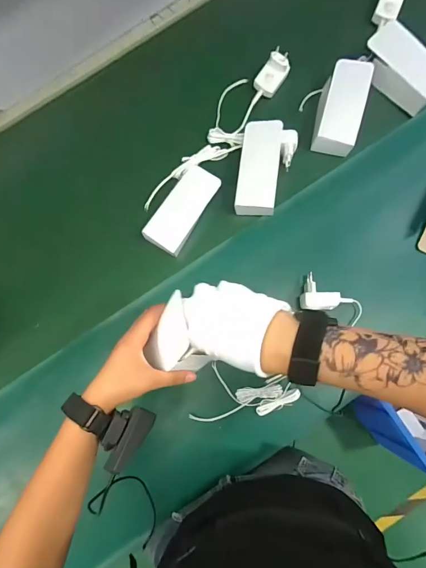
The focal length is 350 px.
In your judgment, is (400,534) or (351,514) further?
(400,534)

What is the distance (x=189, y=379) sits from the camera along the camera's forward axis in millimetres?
399

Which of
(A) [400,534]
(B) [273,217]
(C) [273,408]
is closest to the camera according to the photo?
(C) [273,408]

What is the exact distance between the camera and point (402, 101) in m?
0.65

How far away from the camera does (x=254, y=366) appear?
28.7 centimetres

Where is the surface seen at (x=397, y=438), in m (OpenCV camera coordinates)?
(0.591, 0.498, 1.080)

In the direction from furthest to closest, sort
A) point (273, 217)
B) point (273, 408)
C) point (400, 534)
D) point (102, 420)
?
point (400, 534)
point (273, 217)
point (273, 408)
point (102, 420)

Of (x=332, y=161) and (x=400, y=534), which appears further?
(x=400, y=534)

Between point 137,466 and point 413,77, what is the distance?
2.597 feet

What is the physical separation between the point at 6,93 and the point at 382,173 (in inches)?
27.80

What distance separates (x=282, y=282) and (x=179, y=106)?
0.47 m

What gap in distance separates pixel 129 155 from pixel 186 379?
1.867 feet

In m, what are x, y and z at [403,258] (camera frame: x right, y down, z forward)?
(0.328, -0.040, 0.614)

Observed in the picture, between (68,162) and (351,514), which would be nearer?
(351,514)

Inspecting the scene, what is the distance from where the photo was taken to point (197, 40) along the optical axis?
2.517 feet

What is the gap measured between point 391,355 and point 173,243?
0.40 m

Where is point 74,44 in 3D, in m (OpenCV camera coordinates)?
(-0.259, -0.441, 0.704)

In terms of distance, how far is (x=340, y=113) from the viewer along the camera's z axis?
24.64 inches

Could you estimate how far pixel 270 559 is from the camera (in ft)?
1.01

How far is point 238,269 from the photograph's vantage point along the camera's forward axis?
0.62 m

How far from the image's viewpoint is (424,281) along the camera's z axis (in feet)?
1.96

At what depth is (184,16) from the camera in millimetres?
713

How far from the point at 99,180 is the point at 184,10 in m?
0.35
